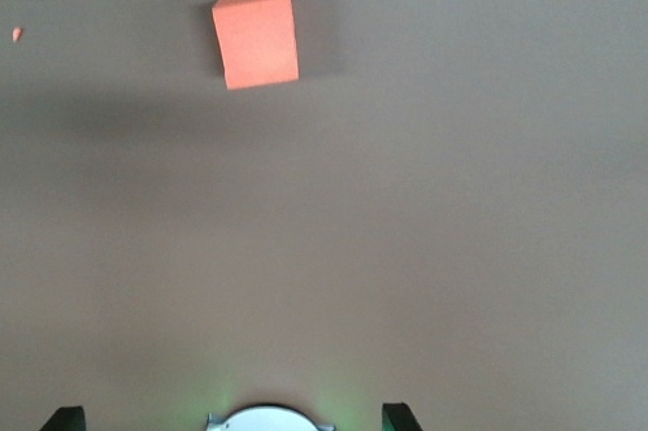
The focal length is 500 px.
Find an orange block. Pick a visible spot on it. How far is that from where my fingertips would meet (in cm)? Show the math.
Where the fingertips would meet: at (235, 412), depth ≈ 16.4 cm
Orange block: at (255, 22), depth ≈ 37.7 cm
Ahead = object depth - fingertip depth = 37.7 - 16.4 = 21.3 cm
Right of the fingertips ≈ 0.1 cm
Down from the fingertips ≈ -21.5 cm
Total distance = sqrt(ahead^2 + right^2 + down^2) = sqrt(21.3^2 + 0.1^2 + (-21.5)^2) = 30.3 cm
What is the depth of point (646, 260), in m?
0.543
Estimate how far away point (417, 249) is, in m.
0.554
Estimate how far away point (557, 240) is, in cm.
53.7
